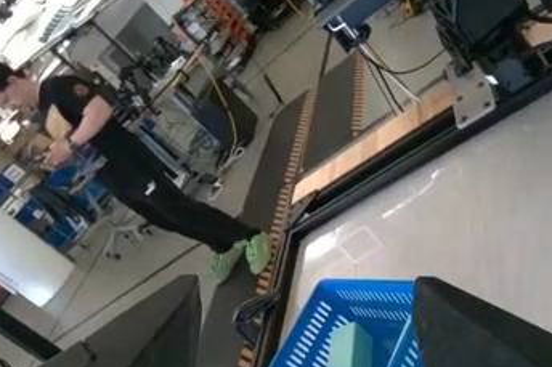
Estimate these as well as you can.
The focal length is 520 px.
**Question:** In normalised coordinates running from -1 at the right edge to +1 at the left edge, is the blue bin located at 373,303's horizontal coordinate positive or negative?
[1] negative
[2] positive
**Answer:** 1

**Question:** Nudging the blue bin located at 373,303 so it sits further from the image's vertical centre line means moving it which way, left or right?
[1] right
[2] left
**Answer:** 1

